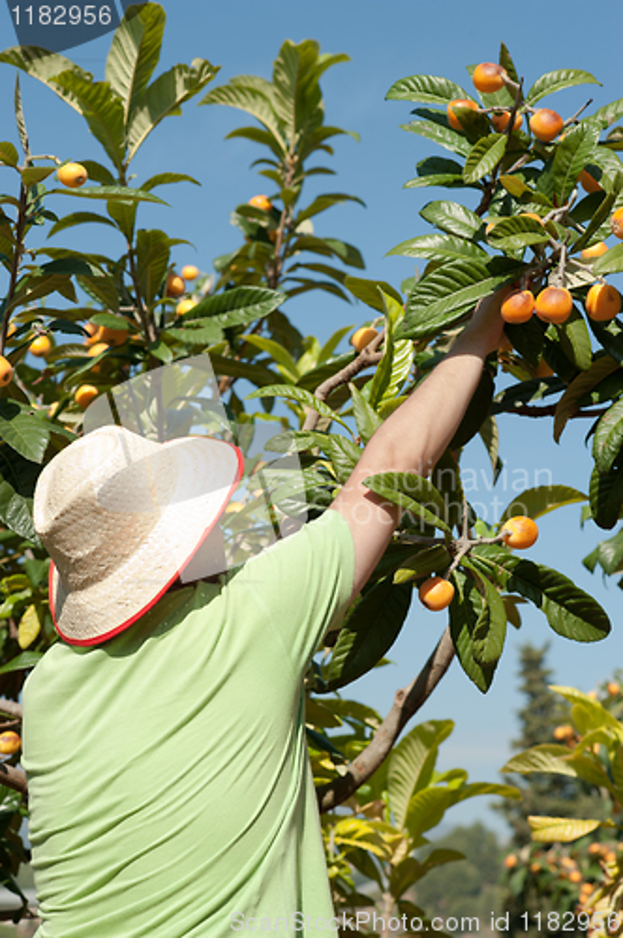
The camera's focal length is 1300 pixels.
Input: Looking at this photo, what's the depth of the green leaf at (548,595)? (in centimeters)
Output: approximately 192.1 cm
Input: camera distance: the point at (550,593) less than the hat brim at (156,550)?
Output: no
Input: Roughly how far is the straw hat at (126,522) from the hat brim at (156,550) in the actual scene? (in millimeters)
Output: approximately 51 mm
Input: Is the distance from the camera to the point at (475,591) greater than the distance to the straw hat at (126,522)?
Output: yes
